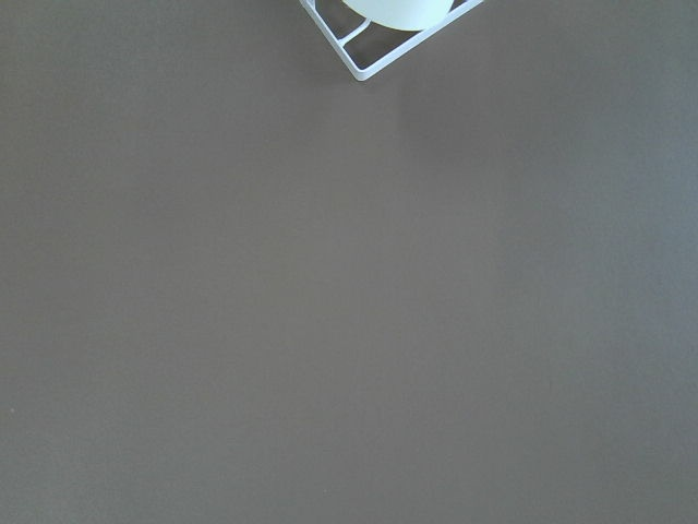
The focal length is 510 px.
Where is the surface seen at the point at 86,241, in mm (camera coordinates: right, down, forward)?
(-173, -15, 333)

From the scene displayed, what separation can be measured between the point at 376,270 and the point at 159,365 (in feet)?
0.51

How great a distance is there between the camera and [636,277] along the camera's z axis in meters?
0.34

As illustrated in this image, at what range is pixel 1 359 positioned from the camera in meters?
0.33

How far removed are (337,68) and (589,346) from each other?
0.25 metres

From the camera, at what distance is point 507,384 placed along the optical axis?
33.2 centimetres

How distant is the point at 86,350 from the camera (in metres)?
0.33

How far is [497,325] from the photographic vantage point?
33.4cm

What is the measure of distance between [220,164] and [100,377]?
6.25 inches

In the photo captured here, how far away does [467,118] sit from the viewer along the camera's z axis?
1.122 ft

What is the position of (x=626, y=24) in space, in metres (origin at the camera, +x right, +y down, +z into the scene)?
(0.191, -0.166, 0.348)

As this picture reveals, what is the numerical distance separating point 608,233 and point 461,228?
0.10 m

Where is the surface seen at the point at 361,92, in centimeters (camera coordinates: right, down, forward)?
(0.8, -11.6, 34.2)

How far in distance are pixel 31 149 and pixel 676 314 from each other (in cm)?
44.4

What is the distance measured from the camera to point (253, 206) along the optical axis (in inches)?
13.23

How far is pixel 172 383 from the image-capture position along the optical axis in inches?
12.93

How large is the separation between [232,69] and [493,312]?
0.782ft

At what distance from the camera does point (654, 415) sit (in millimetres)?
333
